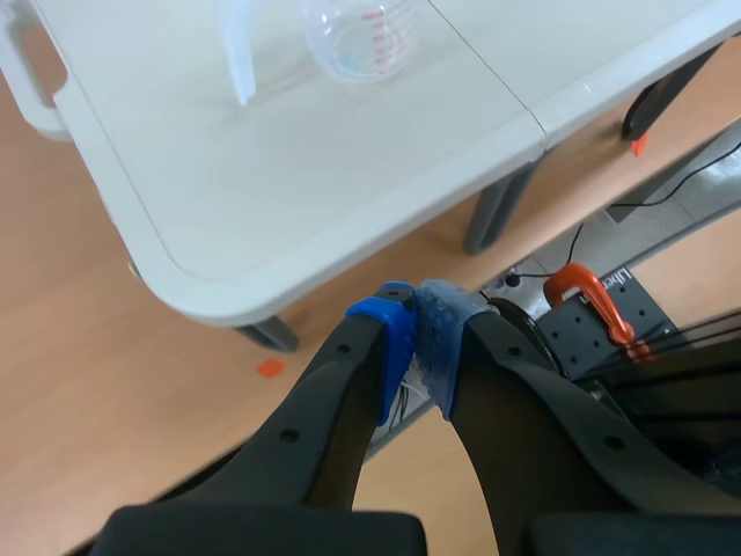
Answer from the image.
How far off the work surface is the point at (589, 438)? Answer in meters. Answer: 0.189
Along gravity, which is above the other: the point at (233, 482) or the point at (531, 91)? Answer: point at (233, 482)
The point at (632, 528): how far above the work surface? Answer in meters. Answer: 0.210
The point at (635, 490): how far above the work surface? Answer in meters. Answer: 0.197
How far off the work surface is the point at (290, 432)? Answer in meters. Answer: 0.186
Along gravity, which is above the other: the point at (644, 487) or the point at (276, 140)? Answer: point at (644, 487)
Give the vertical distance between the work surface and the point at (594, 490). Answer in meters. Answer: 0.192
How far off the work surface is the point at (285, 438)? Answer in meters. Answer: 0.187
